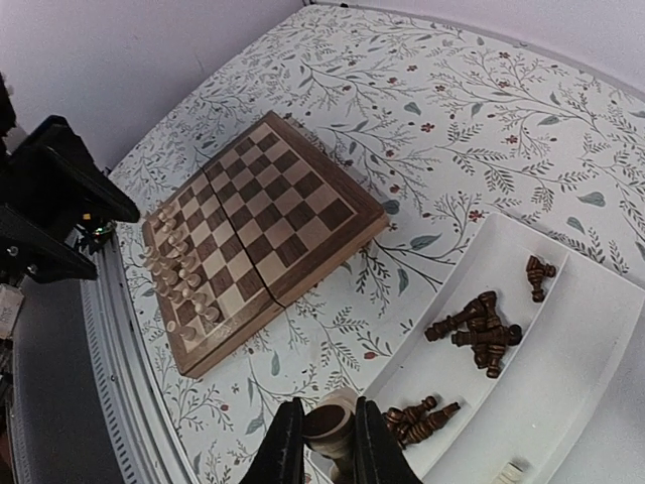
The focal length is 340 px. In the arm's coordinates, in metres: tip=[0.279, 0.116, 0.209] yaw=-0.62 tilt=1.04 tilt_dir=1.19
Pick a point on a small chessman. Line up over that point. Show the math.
Small chessman: pixel (408, 424)
Where the gripper would land: (328, 415)
Error right in the image ≈ -0.007 m, ignoring height (the point only appears right of the landing spot because of the viewpoint)
Error up in the image ≈ -0.002 m
Image right, in the arm's axes = (cos(yaw), sin(yaw)) = (cos(-0.62), sin(-0.62)) = (0.814, -0.581)
Image up, in the arm's axes = (-sin(yaw), cos(yaw)) = (0.581, 0.814)
Move = error right × image right + error up × image up = -0.007 × (0.814, -0.581) + (-0.002) × (0.581, 0.814) = (-0.007, 0.002) m
Target = tip + move = (0.279, 0.116) + (-0.007, 0.002) = (0.272, 0.118) m
Distance to move = √((-0.007)² + 0.002²) = 0.007 m
Lined up before moving (within 0.02 m)? 0.007 < 0.02, so yes
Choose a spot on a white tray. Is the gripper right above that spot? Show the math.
White tray: pixel (525, 417)
Where the gripper would land: (328, 415)
Error right in the image ≈ 0.088 m
Error up in the image ≈ -0.013 m
Image right, in the arm's axes = (cos(yaw), sin(yaw)) = (cos(-0.62), sin(-0.62)) = (0.814, -0.581)
Image up, in the arm's axes = (-sin(yaw), cos(yaw)) = (0.581, 0.814)
Move = error right × image right + error up × image up = 0.088 × (0.814, -0.581) + (-0.013) × (0.581, 0.814) = (0.064, -0.062) m
Target = tip + move = (0.279, 0.116) + (0.064, -0.062) = (0.343, 0.054) m
Distance to move = √(0.064² + (-0.062)²) = 0.089 m
Lined up (within 0.02 m)? 0.089 ≥ 0.02, so no
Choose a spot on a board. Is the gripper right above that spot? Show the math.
Board: pixel (269, 217)
Where the gripper would land: (328, 415)
Error right in the image ≈ -0.140 m
Error up in the image ≈ 0.228 m
Image right, in the arm's axes = (cos(yaw), sin(yaw)) = (cos(-0.62), sin(-0.62)) = (0.814, -0.581)
Image up, in the arm's axes = (-sin(yaw), cos(yaw)) = (0.581, 0.814)
Move = error right × image right + error up × image up = -0.140 × (0.814, -0.581) + 0.228 × (0.581, 0.814) = (0.019, 0.267) m
Target = tip + move = (0.279, 0.116) + (0.019, 0.267) = (0.298, 0.383) m
Distance to move = √(0.019² + 0.267²) = 0.268 m
Lined up (within 0.02 m)? 0.268 ≥ 0.02, so no
